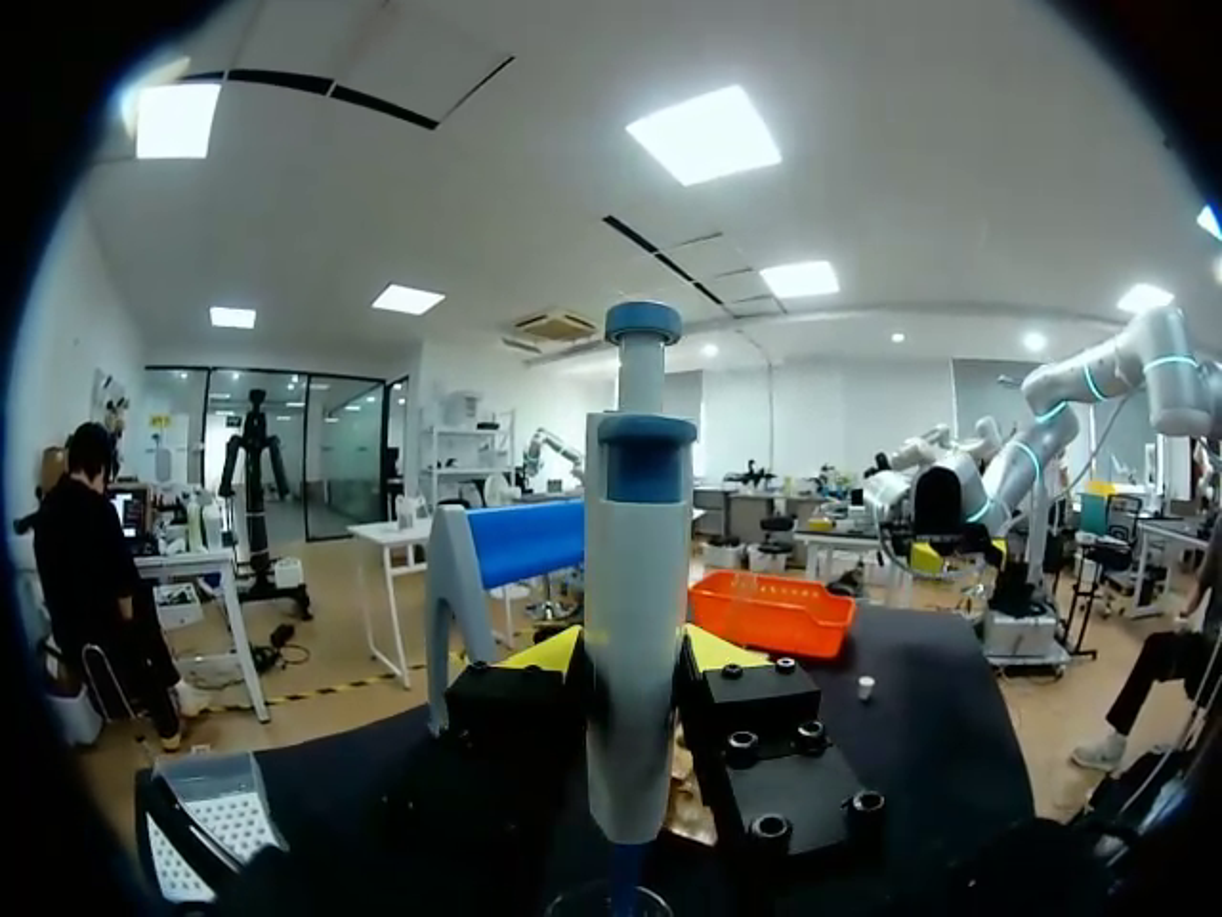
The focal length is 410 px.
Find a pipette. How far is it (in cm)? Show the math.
Location: (636, 614)
Opposite edges: (585, 605), (686, 613)
Apparent size = sqrt((686 - 585)^2 + (613 - 605)^2) = 101 px
True size: about 2.0 cm
Distance = focal length * true size / apparent size = 410 * 2.0 / 101 = 8.1 cm
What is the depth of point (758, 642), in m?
0.62
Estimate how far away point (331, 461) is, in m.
4.49
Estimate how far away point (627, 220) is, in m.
2.24
